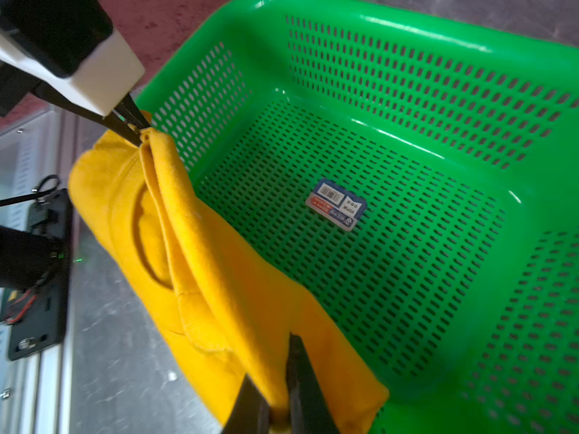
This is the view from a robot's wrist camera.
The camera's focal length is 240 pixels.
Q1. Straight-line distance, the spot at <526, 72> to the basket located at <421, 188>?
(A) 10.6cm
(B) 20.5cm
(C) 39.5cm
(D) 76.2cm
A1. (A)

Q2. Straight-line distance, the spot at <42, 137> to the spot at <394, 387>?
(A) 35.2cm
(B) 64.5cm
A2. (B)

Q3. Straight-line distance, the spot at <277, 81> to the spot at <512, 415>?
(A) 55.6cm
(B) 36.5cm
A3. (B)

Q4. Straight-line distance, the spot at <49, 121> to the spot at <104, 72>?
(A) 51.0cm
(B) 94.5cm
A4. (A)

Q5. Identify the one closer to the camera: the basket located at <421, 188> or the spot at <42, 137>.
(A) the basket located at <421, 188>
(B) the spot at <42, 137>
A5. (A)

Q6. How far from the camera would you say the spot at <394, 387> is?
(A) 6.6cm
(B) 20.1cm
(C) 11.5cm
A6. (B)

